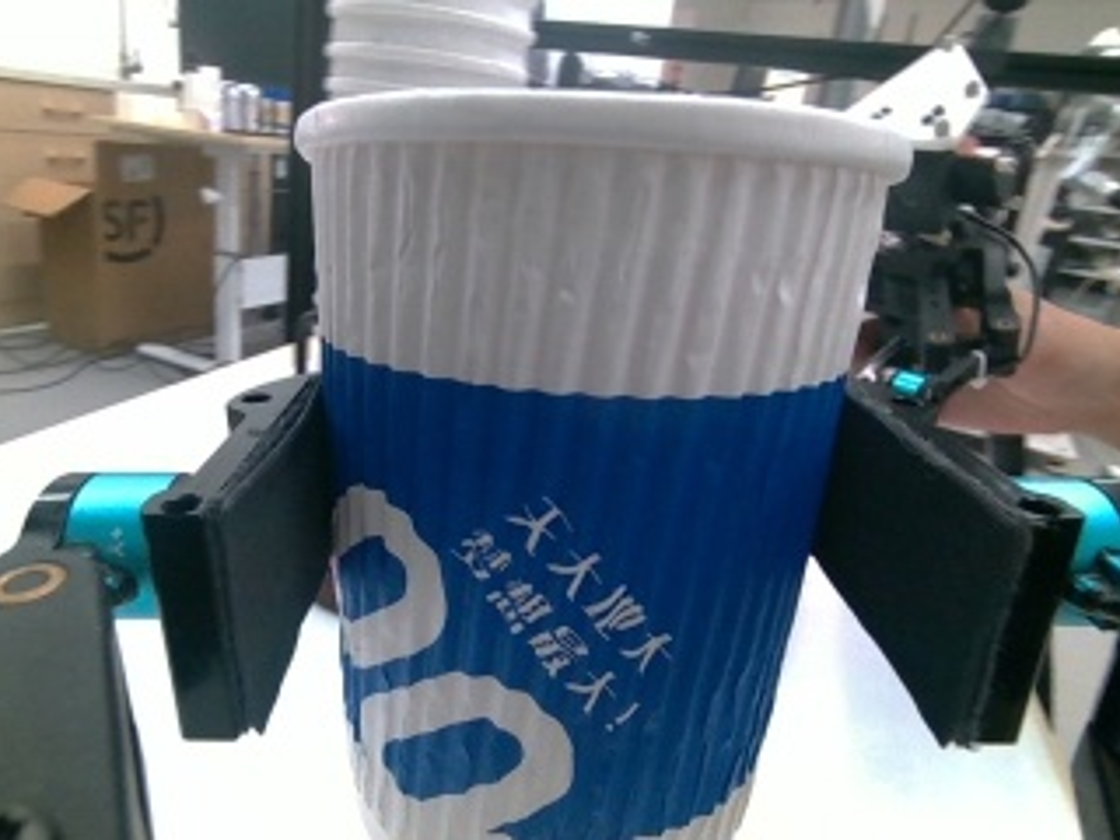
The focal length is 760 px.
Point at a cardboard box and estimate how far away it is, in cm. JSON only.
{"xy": [127, 222], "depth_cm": 231.5}
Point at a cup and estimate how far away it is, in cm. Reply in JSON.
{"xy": [596, 253], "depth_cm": 6.3}
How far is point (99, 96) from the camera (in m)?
2.60
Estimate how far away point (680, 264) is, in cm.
6.3
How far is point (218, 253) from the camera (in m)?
2.16
